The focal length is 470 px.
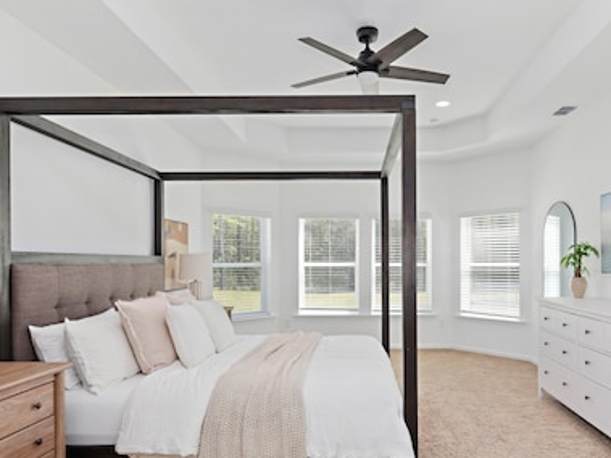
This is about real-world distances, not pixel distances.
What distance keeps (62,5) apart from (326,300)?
4557mm

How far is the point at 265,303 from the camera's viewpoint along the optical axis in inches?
250

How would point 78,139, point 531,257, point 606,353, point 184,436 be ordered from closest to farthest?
point 184,436 < point 606,353 < point 78,139 < point 531,257

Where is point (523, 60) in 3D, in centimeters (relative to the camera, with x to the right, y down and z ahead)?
(187, -143, 394)

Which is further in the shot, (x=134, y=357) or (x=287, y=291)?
(x=287, y=291)

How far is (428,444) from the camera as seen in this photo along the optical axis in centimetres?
298

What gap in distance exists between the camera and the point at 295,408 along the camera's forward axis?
93.0 inches

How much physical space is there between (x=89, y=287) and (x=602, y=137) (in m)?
4.30

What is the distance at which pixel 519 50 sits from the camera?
148 inches

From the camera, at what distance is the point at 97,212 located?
12.3 feet

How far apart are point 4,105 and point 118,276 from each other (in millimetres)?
1446

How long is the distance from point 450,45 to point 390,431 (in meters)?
2.96

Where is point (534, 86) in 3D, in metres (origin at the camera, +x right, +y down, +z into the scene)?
(1.97, -1.21, 3.91)

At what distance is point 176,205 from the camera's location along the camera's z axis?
5.20m

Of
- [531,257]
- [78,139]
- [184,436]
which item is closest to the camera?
[184,436]

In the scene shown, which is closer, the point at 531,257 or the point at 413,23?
the point at 413,23

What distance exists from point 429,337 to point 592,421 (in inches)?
133

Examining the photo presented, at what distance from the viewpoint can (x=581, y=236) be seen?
4.32 m

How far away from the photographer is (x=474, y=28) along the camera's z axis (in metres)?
3.44

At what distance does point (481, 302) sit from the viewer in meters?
6.03

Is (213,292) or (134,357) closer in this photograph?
(134,357)

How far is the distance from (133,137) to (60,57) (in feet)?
3.28

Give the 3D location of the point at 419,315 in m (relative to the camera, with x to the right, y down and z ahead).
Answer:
(1.62, 1.21, 6.33)
